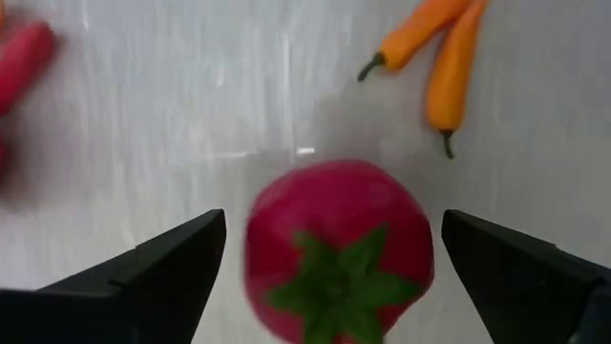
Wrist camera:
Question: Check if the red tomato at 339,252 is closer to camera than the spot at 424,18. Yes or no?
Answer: Yes.

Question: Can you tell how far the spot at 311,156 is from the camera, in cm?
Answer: 14.5 cm.

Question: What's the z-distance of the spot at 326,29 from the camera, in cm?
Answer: 13.5 cm.

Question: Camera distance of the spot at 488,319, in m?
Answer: 0.088 m.

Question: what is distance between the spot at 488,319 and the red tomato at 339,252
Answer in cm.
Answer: 4.7 cm.

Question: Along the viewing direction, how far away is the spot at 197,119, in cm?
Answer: 14.8 cm.

